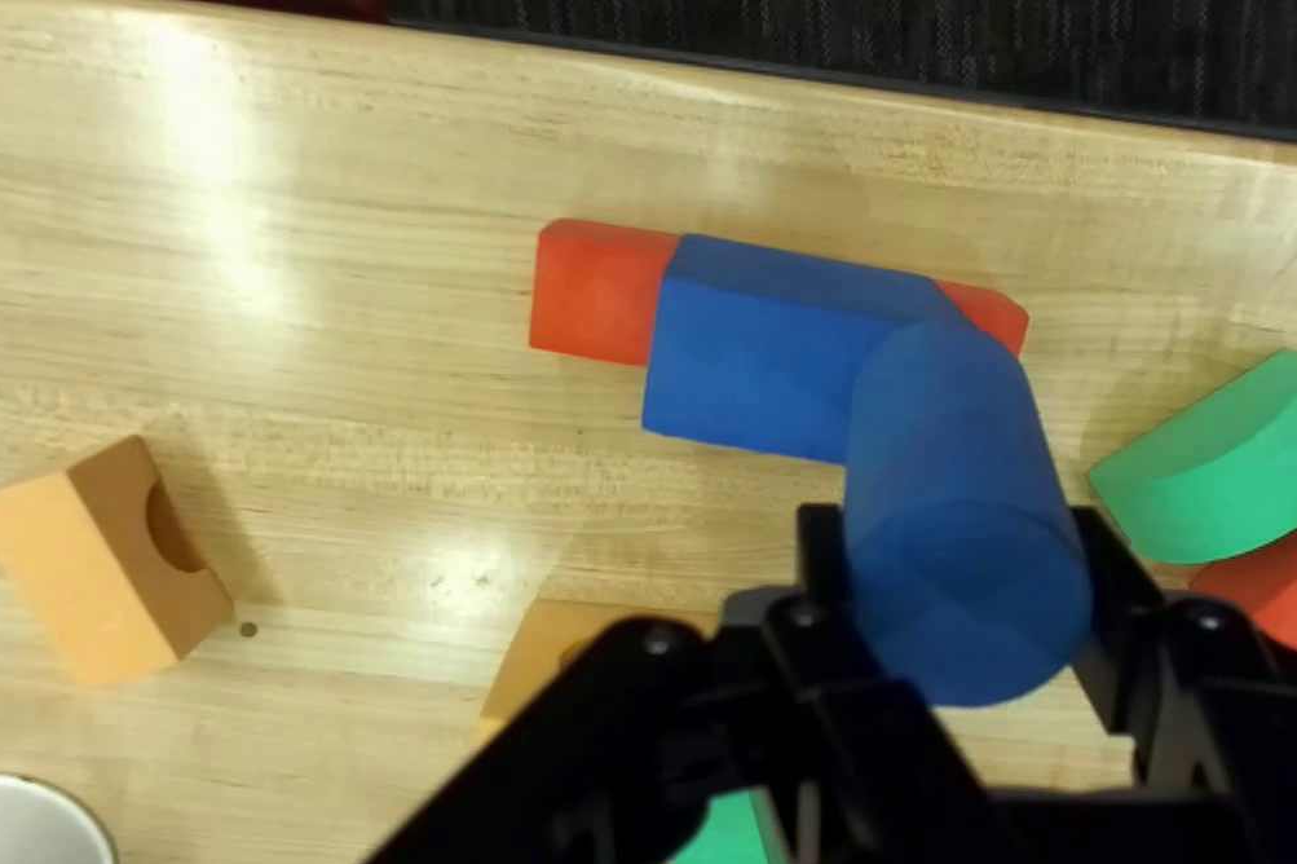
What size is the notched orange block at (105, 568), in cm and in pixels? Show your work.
True size ≈ 7.6 cm
Opposite edges: (50, 469), (161, 670)
Apparent size = sqrt((161 - 50)^2 + (670 - 469)^2) = 230 px
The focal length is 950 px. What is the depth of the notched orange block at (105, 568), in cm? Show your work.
Depth = focal length * true size / apparent size = 950 * 7.6 / 230 = 31.4 cm
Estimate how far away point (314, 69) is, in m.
0.297
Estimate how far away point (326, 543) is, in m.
0.354
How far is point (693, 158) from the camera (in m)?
0.306
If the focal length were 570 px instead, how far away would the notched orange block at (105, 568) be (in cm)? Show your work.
Depth = focal length * true size / apparent size = 570 * 7.6 / 230 = 18.8 cm
